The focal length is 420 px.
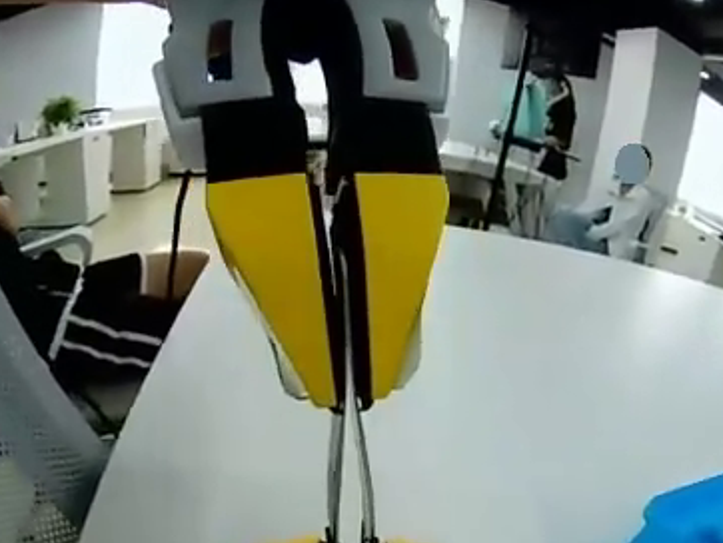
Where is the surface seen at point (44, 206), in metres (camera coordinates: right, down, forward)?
(-2.488, -0.655, 2.664)

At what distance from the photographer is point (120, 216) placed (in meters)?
2.960

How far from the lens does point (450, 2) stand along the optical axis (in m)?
3.529

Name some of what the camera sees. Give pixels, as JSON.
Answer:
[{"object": "tweezers", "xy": [336, 488]}]

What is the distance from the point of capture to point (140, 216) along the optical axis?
9.744 ft

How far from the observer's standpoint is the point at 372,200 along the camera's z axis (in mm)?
87

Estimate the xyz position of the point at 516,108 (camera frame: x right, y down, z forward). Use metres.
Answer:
(0.665, -0.739, 1.677)

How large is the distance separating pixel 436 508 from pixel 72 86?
5152 mm

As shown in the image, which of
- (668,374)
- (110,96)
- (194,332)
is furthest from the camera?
(110,96)

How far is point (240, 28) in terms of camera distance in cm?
9.6

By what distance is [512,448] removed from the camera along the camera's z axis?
0.741 ft

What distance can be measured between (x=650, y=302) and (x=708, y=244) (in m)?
2.725

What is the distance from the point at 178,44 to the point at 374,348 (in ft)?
0.298

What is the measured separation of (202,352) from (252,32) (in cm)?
22.9

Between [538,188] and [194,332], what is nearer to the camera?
[194,332]

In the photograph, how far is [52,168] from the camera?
2.557 meters

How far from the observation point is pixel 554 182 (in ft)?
7.191

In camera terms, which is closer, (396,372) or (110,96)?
(396,372)
